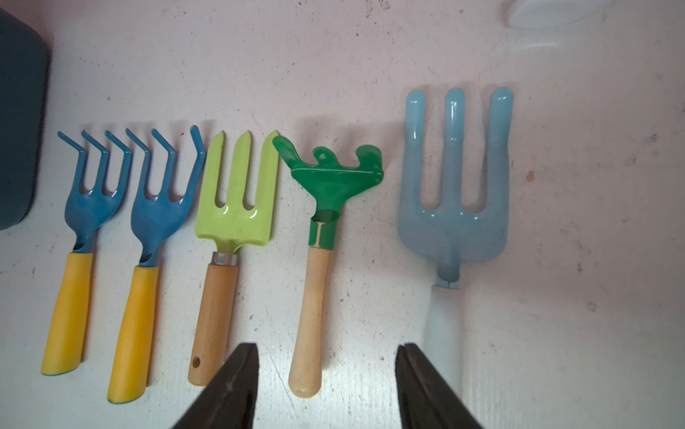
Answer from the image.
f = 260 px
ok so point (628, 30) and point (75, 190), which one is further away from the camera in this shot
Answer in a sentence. Of point (628, 30) and point (75, 190), the more remote from the camera is point (75, 190).
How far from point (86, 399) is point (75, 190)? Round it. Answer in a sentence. Measured in 3D, the distance from point (75, 190) to point (86, 399) is 19 centimetres.
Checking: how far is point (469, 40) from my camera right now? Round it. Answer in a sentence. The distance between the lens and point (469, 40) is 19 centimetres.
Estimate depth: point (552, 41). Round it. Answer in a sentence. The z-distance from the camera to point (552, 41) is 17 centimetres.
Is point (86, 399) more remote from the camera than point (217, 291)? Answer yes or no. yes
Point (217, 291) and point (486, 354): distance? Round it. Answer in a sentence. Point (486, 354) lies at a distance from point (217, 291) of about 19 centimetres.
